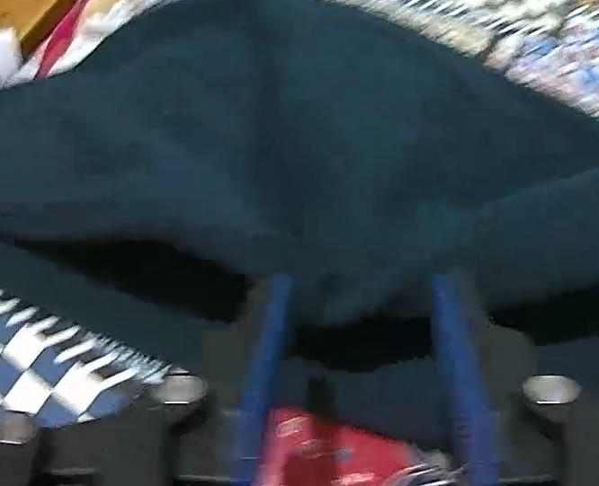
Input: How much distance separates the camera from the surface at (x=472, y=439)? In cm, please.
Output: The camera is 7 centimetres from the surface at (x=472, y=439).
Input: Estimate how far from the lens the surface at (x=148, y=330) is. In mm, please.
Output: That's 190 millimetres.
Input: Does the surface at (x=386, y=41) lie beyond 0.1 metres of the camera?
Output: yes
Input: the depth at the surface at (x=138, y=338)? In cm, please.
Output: 19 centimetres or so.
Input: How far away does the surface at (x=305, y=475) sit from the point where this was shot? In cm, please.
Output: 16 centimetres, roughly.
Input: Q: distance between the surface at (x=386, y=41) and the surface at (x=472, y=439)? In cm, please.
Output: 23 centimetres
